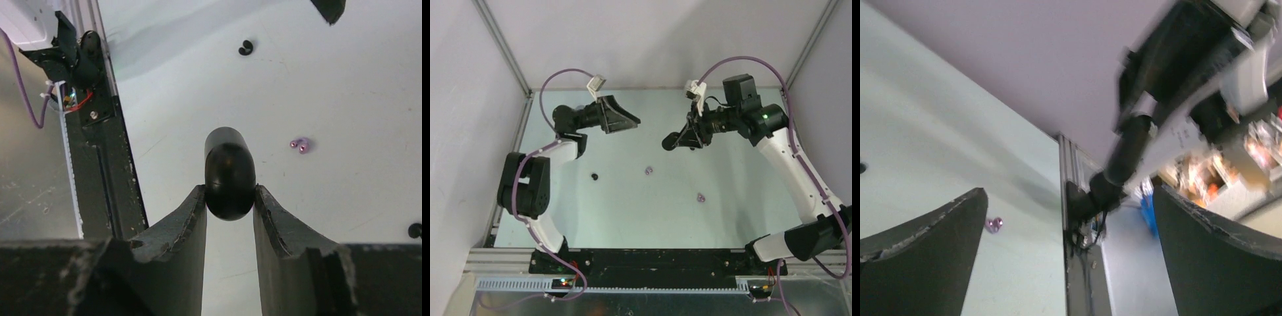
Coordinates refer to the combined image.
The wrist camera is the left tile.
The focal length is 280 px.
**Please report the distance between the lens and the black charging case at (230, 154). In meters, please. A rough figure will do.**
Roughly 0.13 meters.

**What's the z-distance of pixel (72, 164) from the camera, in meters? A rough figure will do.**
Roughly 0.55 meters.

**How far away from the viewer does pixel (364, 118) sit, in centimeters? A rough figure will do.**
Roughly 42 centimeters.

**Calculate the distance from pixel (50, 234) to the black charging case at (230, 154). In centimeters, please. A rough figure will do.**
Roughly 53 centimeters.

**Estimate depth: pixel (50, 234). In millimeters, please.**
Roughly 537 millimeters.

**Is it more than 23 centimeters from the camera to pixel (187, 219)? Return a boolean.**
False

